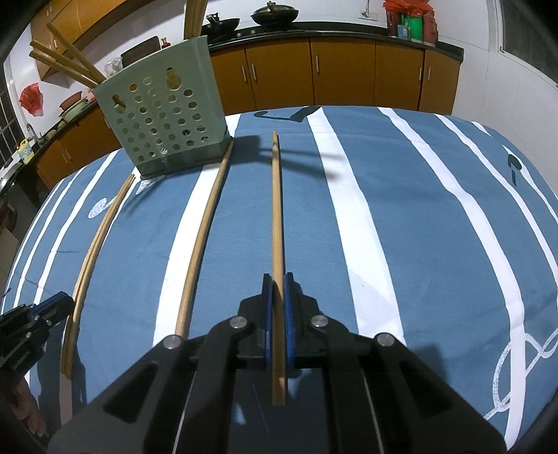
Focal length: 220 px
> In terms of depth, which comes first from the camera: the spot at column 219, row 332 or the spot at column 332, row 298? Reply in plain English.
The spot at column 219, row 332, by the look of it.
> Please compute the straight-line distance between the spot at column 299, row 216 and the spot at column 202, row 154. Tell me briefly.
Roughly 0.140 meters.
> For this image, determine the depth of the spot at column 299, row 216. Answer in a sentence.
The spot at column 299, row 216 sits about 0.168 meters away.
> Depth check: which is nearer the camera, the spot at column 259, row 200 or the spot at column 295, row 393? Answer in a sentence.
The spot at column 295, row 393 sits closer.
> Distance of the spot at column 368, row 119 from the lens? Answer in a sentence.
The depth is 0.271 meters.
